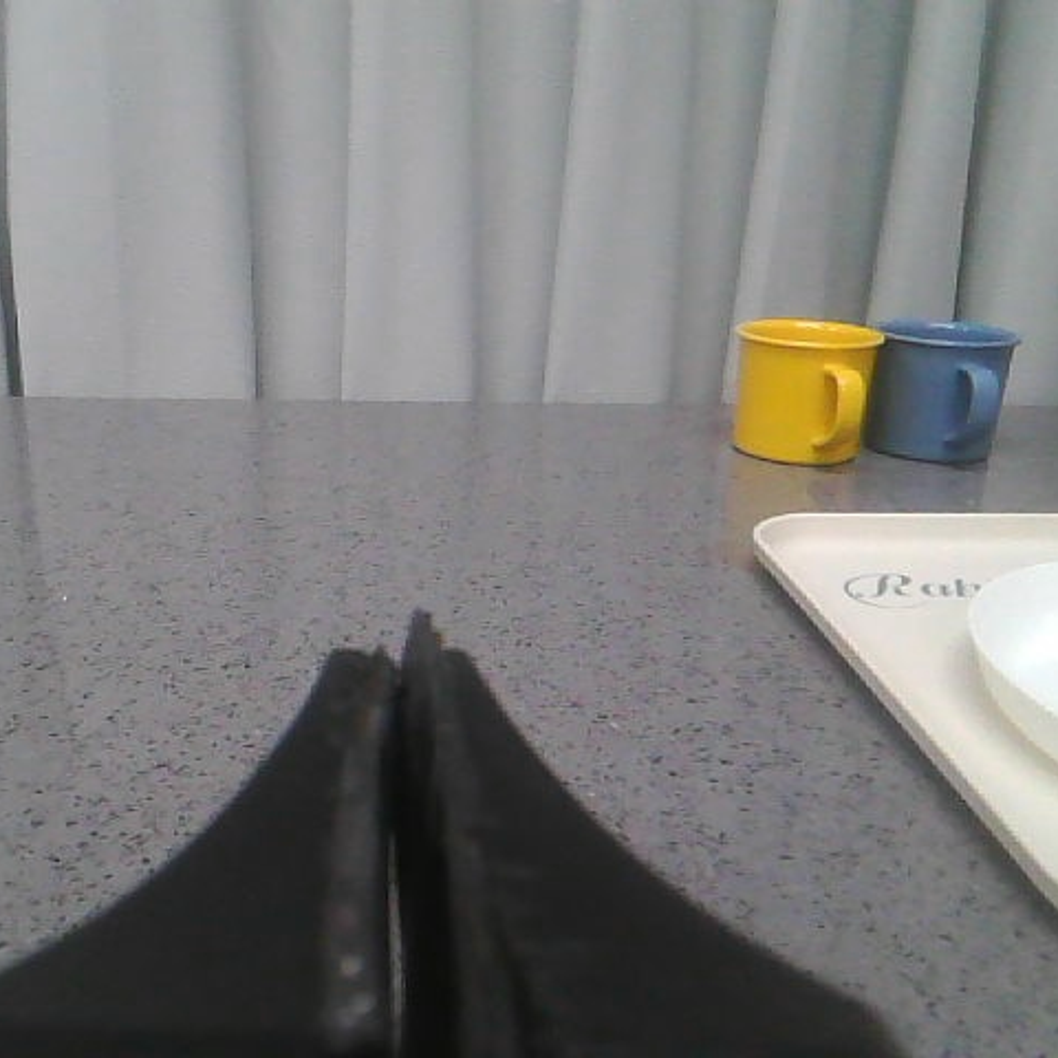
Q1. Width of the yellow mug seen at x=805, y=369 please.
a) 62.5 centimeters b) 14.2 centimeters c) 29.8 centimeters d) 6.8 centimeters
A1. d

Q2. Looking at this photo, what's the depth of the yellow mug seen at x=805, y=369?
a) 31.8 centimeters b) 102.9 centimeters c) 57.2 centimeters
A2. c

